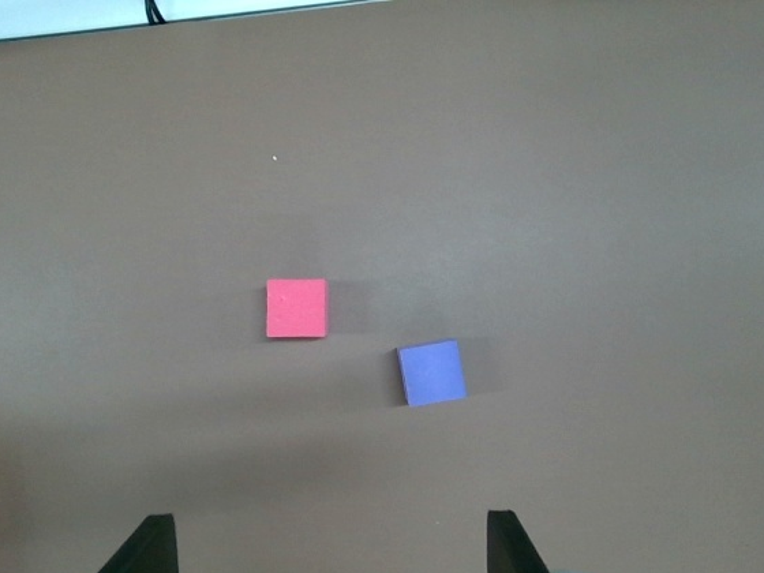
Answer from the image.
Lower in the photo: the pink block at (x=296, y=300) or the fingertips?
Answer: the fingertips
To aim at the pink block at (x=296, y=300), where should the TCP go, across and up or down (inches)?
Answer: 2.3 inches left / 1.8 inches up
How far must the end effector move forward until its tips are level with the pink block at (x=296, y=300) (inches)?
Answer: 15.1 inches
